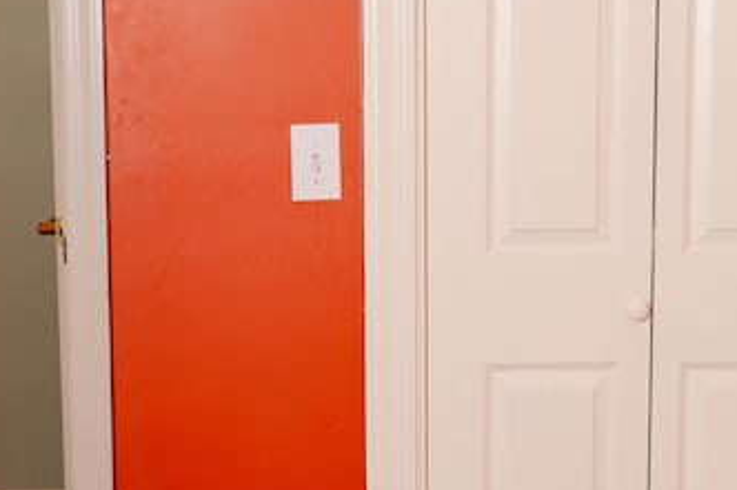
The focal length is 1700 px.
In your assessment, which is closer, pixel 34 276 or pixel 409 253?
pixel 409 253

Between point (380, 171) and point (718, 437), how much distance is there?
2.20ft

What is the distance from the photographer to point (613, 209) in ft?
8.62

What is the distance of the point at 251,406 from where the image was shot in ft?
8.75

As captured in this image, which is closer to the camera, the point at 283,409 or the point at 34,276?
the point at 283,409

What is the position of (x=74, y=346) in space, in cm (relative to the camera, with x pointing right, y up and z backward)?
(-56, -19, -322)

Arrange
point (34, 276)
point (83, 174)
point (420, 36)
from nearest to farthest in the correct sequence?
point (420, 36), point (83, 174), point (34, 276)

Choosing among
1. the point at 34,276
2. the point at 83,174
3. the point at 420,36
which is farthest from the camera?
the point at 34,276

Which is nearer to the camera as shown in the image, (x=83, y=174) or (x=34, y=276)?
(x=83, y=174)

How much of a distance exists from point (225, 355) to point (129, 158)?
0.34 metres

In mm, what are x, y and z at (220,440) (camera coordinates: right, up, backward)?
(-233, -308, -2672)

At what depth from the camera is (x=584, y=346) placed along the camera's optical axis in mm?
2649

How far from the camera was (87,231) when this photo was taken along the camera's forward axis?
316 centimetres

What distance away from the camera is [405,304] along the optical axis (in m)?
2.63

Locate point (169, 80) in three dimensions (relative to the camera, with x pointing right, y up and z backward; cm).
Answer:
(-30, 25, -260)

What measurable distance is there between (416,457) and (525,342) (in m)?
0.25

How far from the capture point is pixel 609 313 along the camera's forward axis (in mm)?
2644

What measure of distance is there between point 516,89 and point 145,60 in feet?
1.86

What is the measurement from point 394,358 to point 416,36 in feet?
1.62

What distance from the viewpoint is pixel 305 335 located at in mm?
2660

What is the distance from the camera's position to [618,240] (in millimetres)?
2633

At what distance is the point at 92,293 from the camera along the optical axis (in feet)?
10.4

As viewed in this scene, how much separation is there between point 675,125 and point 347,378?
0.63 metres
